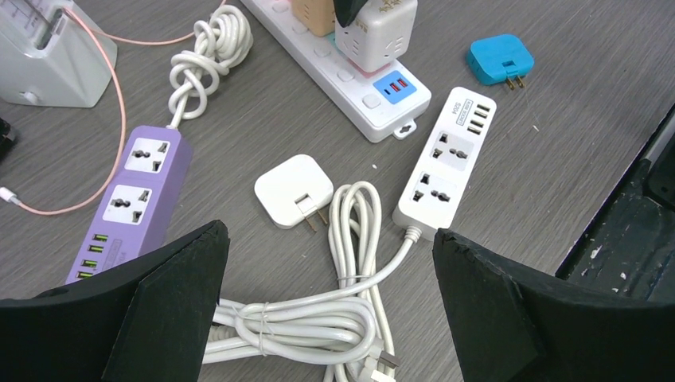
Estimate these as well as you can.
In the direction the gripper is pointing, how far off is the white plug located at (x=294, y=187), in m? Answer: The forward distance from the fingertips along the approach axis to the white plug located at (x=294, y=187) is 0.128 m.
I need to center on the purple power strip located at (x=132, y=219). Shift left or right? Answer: Horizontally, the purple power strip located at (x=132, y=219) is offset from the gripper to the left.
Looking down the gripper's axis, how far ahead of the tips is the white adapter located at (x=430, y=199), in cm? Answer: The fingertips would come level with the white adapter located at (x=430, y=199) after a forward move of 10.8 cm.
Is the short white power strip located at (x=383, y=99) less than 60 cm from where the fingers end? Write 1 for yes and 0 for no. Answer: 1
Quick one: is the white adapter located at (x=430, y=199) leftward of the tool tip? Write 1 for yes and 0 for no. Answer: 0
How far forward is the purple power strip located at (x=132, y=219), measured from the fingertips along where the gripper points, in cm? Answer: Projected onto the approach axis, the distance from the fingertips to the purple power strip located at (x=132, y=219) comes to 8.8 cm.
